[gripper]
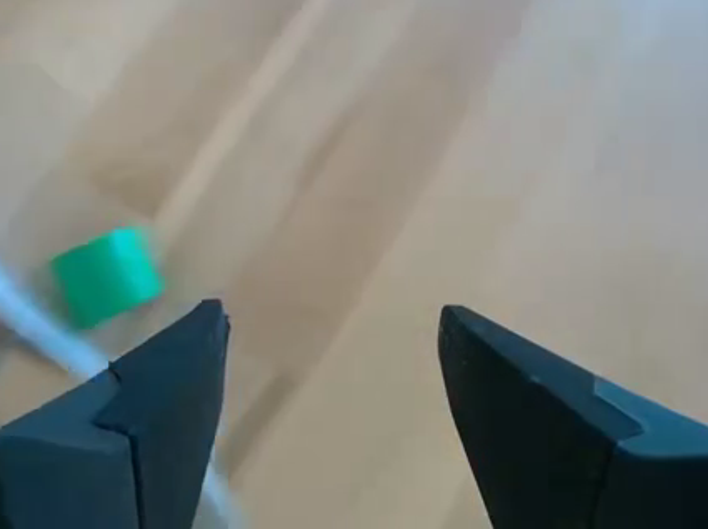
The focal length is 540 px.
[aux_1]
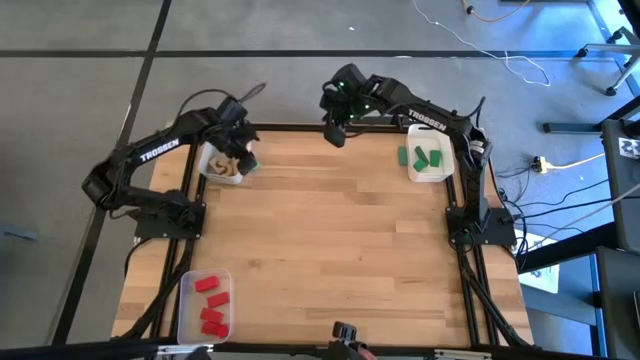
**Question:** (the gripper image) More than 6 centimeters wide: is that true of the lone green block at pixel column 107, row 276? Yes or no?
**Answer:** no

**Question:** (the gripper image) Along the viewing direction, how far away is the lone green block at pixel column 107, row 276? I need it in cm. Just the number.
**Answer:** 21.4

